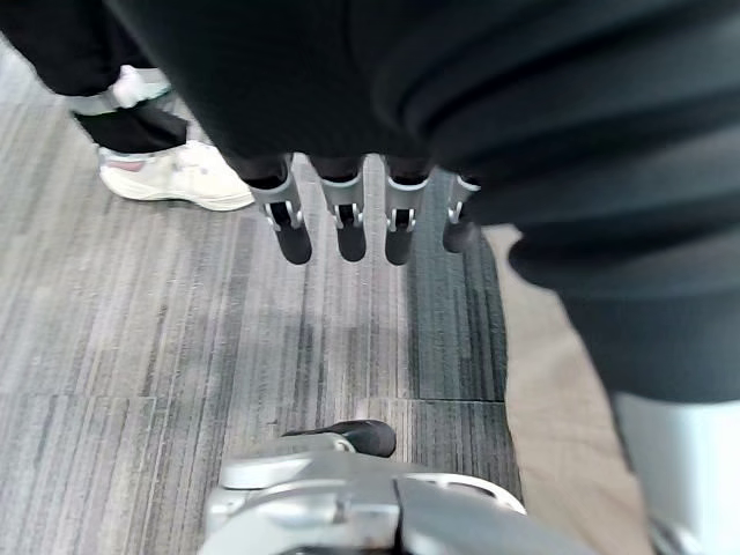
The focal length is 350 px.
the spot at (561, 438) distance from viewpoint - 13.4 inches.
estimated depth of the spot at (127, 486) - 19.5 inches.
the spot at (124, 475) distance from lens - 19.6 inches.
